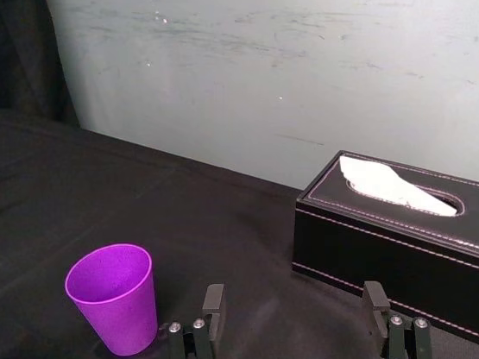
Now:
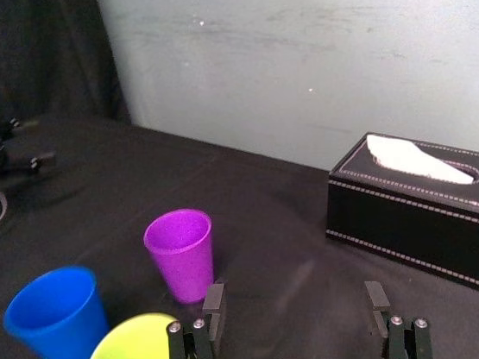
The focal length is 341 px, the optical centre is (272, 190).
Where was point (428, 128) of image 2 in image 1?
[402, 143]
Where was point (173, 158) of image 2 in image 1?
[125, 170]
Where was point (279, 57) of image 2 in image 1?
[247, 62]
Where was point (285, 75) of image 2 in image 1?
[253, 81]
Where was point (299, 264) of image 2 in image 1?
[260, 304]
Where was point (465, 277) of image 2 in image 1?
[447, 322]
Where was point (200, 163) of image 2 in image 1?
[155, 177]
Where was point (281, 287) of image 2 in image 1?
[238, 335]
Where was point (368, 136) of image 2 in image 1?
[341, 157]
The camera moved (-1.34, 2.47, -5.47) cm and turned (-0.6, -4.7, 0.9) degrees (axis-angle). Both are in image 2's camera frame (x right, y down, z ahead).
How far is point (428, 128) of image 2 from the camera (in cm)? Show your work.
In image 1: (402, 143)
Lens distortion: small
Without the rotation = (402, 143) rotated by (0.6, 4.7, -0.9) degrees = (435, 135)
Shift in x = 435 - 428 = 7 px, too small to triangulate
Estimated depth ≈ 70.2 cm
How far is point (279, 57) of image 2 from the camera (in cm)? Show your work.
In image 1: (247, 62)
Lens distortion: small
Without the rotation = (247, 62) rotated by (0.6, 4.7, -0.9) degrees = (273, 58)
Shift in x = 273 - 279 = -6 px, too small to triangulate
Estimated depth ≈ 81.0 cm
